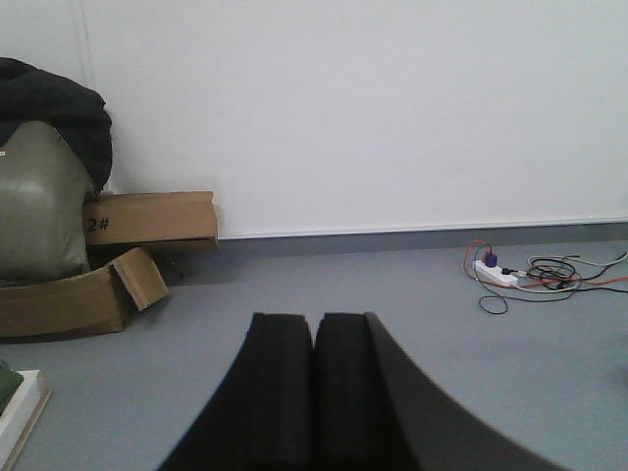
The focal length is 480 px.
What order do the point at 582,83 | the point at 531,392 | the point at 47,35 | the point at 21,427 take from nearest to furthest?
the point at 21,427, the point at 531,392, the point at 47,35, the point at 582,83

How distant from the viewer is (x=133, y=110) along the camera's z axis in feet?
6.468

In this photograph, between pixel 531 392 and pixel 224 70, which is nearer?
pixel 531 392

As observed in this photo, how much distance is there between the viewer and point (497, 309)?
1.837 m

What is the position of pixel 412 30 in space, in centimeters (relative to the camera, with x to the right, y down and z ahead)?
(39.6, -75.7, 195.9)

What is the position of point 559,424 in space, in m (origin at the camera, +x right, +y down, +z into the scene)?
(0.651, 0.544, 1.298)

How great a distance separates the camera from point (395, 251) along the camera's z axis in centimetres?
230.1

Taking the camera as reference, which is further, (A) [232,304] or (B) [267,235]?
(B) [267,235]

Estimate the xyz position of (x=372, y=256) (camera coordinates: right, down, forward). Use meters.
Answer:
(0.272, 0.174, 2.257)

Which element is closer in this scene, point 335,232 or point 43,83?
point 43,83

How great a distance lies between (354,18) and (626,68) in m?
1.210

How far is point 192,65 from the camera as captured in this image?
192.8cm

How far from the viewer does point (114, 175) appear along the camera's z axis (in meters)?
2.060

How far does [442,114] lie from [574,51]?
601 mm

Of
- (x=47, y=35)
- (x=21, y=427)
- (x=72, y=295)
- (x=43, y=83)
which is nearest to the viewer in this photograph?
(x=21, y=427)

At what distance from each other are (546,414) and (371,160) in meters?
1.195

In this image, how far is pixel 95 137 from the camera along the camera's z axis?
178.3cm

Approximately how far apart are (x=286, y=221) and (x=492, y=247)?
3.290ft

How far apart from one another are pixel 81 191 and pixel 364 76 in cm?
117.4

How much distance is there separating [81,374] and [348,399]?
163.2cm

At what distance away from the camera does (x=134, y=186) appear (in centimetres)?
208.7

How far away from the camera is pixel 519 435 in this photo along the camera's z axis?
123.6 cm

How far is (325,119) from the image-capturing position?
2.054 m
